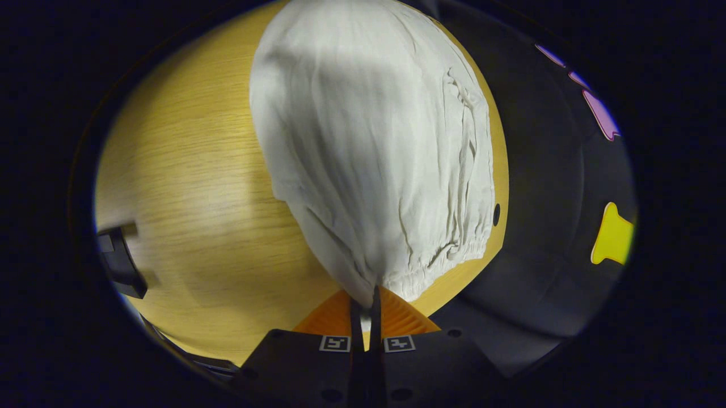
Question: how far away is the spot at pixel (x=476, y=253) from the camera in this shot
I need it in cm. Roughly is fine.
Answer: 25 cm

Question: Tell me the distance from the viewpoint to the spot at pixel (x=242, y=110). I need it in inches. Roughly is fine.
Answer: 3 in

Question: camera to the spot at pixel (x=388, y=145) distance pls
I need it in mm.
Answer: 130 mm

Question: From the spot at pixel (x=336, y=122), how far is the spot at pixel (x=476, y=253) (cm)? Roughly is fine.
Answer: 29 cm

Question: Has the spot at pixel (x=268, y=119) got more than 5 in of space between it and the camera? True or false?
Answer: False

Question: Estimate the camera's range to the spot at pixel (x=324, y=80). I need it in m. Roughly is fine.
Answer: 0.09 m

